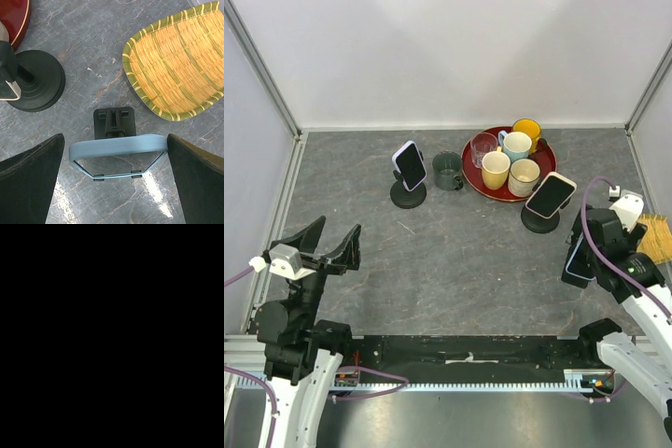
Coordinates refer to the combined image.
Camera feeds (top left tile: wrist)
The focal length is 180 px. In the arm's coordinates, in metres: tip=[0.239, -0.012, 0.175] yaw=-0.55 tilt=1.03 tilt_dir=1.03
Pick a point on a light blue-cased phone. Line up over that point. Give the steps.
Light blue-cased phone: pixel (118, 148)
Going straight down, the gripper lands at: (114, 137)
Error right in the picture: about 0.004 m
Error up in the picture: about -0.008 m
Picture right, in the arm's axes = (cos(yaw), sin(yaw)) = (cos(-0.55), sin(-0.55)) = (0.853, -0.523)
Picture up, in the arm's axes = (-sin(yaw), cos(yaw)) = (0.523, 0.853)
Move = error right * picture right + error up * picture up = 0.004 * (0.853, -0.523) + (-0.008) * (0.523, 0.853) = (-0.001, -0.009) m
Goal = tip + move = (0.239, -0.012) + (-0.001, -0.009) = (0.238, -0.021) m
Distance to move = sqrt((-0.001)^2 + (-0.009)^2) = 0.009 m
Lined up before moving (within 0.02 m)? 0.009 < 0.02, so yes
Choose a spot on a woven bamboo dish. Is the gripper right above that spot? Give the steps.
Woven bamboo dish: pixel (188, 61)
Going straight down, the gripper lands at: (114, 137)
Error right in the picture: about 0.129 m
Error up in the picture: about 0.139 m
Picture right, in the arm's axes = (cos(yaw), sin(yaw)) = (cos(-0.55), sin(-0.55)) = (0.853, -0.523)
Picture up, in the arm's axes = (-sin(yaw), cos(yaw)) = (0.523, 0.853)
Move = error right * picture right + error up * picture up = 0.129 * (0.853, -0.523) + 0.139 * (0.523, 0.853) = (0.183, 0.051) m
Goal = tip + move = (0.239, -0.012) + (0.183, 0.051) = (0.422, 0.039) m
Distance to move = sqrt(0.183^2 + 0.051^2) = 0.190 m
Lined up (within 0.02 m)? 0.190 >= 0.02, so no
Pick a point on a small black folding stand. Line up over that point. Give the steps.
Small black folding stand: pixel (114, 122)
Going straight down, the gripper lands at: (114, 137)
Error right in the picture: about -0.003 m
Error up in the picture: about 0.024 m
Picture right, in the arm's axes = (cos(yaw), sin(yaw)) = (cos(-0.55), sin(-0.55)) = (0.853, -0.523)
Picture up, in the arm's axes = (-sin(yaw), cos(yaw)) = (0.523, 0.853)
Move = error right * picture right + error up * picture up = -0.003 * (0.853, -0.523) + 0.024 * (0.523, 0.853) = (0.010, 0.022) m
Goal = tip + move = (0.239, -0.012) + (0.010, 0.022) = (0.249, 0.010) m
Distance to move = sqrt(0.010^2 + 0.022^2) = 0.024 m
Lined up before moving (within 0.02 m)? 0.024 >= 0.02, so no
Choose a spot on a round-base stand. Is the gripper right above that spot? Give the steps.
Round-base stand: pixel (39, 81)
Going straight down, the gripper lands at: (114, 137)
Error right in the picture: about -0.131 m
Error up in the picture: about 0.099 m
Picture right, in the arm's axes = (cos(yaw), sin(yaw)) = (cos(-0.55), sin(-0.55)) = (0.853, -0.523)
Picture up, in the arm's axes = (-sin(yaw), cos(yaw)) = (0.523, 0.853)
Move = error right * picture right + error up * picture up = -0.131 * (0.853, -0.523) + 0.099 * (0.523, 0.853) = (-0.060, 0.153) m
Goal = tip + move = (0.239, -0.012) + (-0.060, 0.153) = (0.179, 0.141) m
Distance to move = sqrt((-0.060)^2 + 0.153^2) = 0.164 m
Lined up (within 0.02 m)? 0.164 >= 0.02, so no
